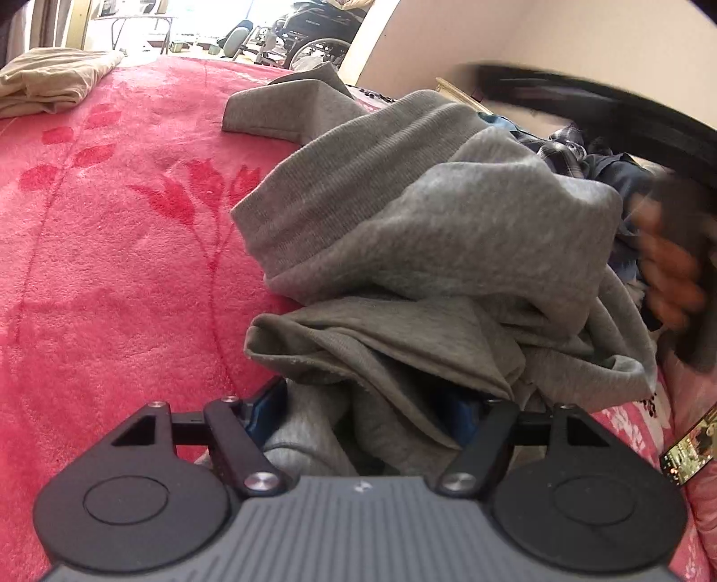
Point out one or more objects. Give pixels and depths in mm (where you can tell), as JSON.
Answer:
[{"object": "red blanket", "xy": [112, 269], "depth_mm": 169}, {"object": "crumpled grey sweatshirt", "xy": [426, 233], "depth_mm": 125}, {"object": "folded beige cloth", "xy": [54, 81]}]

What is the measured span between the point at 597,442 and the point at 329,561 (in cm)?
7.3

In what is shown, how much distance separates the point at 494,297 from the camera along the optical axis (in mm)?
128

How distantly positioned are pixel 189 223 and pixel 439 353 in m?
0.211

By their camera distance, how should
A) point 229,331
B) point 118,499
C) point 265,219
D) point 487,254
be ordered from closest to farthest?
point 118,499, point 487,254, point 265,219, point 229,331

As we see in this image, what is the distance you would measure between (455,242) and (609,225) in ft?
0.232

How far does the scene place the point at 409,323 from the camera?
12.0cm

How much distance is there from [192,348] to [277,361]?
0.251 feet

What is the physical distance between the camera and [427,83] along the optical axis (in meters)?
1.514

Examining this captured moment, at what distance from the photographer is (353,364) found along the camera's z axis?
0.113 metres

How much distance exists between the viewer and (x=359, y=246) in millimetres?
134

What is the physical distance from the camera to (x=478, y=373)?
4.19 inches

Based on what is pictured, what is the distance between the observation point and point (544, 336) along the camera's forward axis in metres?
0.130

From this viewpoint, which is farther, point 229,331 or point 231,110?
point 231,110

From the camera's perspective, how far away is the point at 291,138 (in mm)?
361

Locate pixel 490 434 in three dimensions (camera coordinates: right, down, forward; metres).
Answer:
(0.033, 0.033, 0.075)

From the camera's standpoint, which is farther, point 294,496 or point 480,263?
point 480,263

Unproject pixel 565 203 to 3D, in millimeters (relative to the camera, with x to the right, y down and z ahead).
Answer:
(81, -39, 109)
